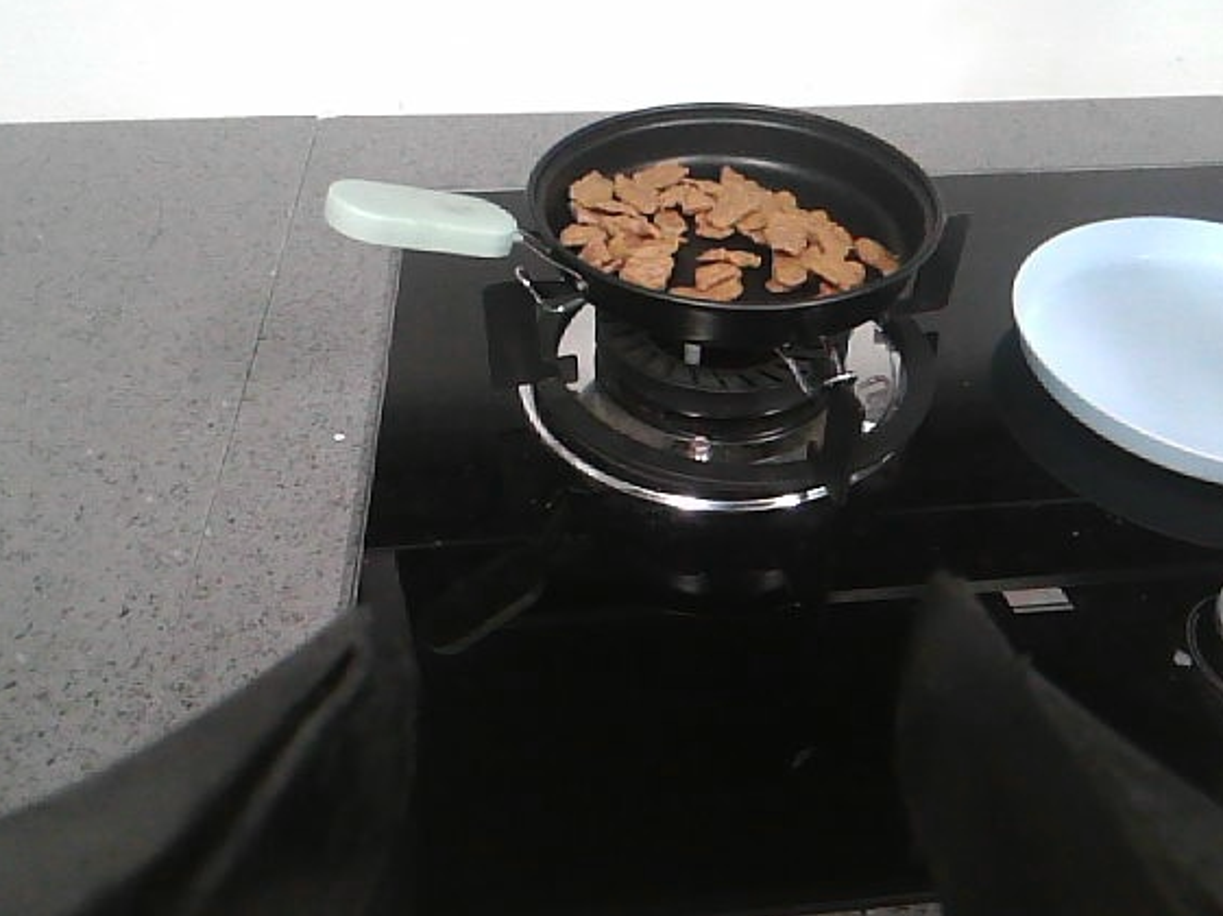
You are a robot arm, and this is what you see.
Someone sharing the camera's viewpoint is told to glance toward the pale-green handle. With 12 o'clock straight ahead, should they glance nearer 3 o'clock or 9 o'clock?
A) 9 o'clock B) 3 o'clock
A
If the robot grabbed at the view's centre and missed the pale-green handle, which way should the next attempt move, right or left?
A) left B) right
A
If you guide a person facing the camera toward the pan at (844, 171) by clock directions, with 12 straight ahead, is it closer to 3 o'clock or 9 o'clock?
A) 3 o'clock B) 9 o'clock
B
